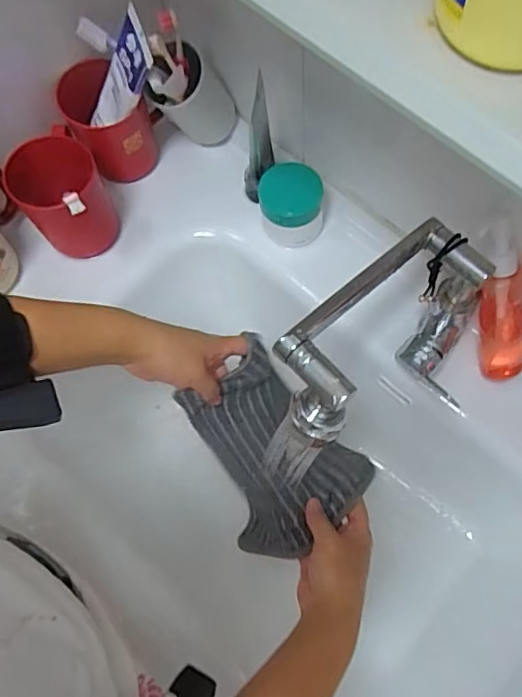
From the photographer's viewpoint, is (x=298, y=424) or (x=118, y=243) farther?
(x=118, y=243)

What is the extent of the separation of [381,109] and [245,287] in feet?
0.776

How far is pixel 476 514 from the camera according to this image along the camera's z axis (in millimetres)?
595

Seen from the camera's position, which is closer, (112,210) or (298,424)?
(298,424)

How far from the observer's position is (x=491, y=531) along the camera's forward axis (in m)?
0.581

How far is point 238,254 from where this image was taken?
0.663 metres

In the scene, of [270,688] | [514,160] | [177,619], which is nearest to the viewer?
[514,160]

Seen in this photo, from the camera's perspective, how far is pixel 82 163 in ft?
1.947

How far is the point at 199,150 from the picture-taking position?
70.0 centimetres

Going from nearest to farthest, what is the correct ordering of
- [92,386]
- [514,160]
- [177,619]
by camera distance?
[514,160] < [177,619] < [92,386]

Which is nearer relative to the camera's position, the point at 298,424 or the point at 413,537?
the point at 298,424

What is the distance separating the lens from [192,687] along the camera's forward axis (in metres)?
0.393

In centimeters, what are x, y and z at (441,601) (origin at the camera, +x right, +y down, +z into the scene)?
(20.0, 28.0, 57.3)

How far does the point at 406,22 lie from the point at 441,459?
1.485 feet

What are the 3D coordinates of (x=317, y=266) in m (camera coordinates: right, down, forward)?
(0.067, -0.091, 0.641)

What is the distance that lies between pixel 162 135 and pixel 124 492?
0.421 m

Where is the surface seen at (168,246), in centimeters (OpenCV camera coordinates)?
(-10.5, -11.5, 67.8)

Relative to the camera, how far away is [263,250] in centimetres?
65.5

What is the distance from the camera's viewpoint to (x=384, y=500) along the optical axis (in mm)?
641

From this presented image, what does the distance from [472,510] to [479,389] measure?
13.8 centimetres

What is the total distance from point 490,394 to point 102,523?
442mm

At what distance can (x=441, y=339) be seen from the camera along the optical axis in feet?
1.746

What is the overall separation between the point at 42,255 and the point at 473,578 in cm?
60.5
